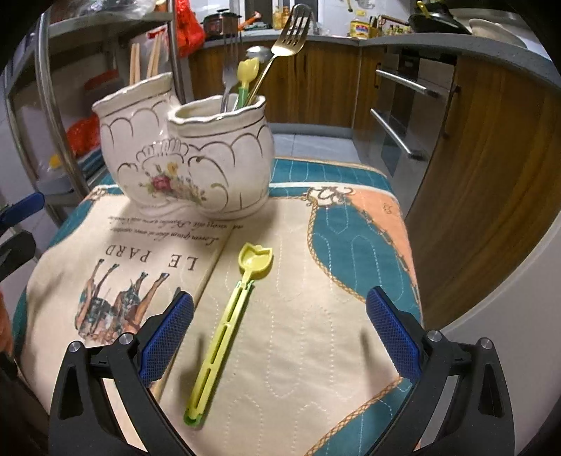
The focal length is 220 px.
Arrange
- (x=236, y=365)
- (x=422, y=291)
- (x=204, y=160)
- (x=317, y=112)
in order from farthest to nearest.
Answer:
1. (x=317, y=112)
2. (x=422, y=291)
3. (x=204, y=160)
4. (x=236, y=365)

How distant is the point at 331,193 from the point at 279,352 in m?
0.159

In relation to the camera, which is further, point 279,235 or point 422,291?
point 422,291

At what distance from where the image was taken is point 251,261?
159 millimetres

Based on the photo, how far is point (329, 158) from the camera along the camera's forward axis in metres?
1.274

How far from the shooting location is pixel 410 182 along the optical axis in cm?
60.4

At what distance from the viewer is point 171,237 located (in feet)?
0.591

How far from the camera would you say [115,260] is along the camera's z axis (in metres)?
0.160

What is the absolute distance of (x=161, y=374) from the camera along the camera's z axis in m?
0.064

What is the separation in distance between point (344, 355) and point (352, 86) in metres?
1.567

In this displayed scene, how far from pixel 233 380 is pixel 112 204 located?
0.253 metres

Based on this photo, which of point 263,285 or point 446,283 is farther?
point 446,283

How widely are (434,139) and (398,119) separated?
286 mm

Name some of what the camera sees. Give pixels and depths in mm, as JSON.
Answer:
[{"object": "ceramic holder", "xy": [196, 154], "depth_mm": 138}, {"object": "cloth-covered tabletop", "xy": [316, 350], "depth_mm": 117}, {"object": "printed cloth", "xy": [316, 315], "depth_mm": 133}]

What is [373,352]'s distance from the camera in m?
0.112

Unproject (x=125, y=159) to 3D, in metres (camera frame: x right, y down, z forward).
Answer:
(-0.130, -0.060, 0.139)

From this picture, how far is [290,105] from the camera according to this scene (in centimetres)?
134.3

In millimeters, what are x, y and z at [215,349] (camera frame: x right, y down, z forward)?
(-39, 70, 111)
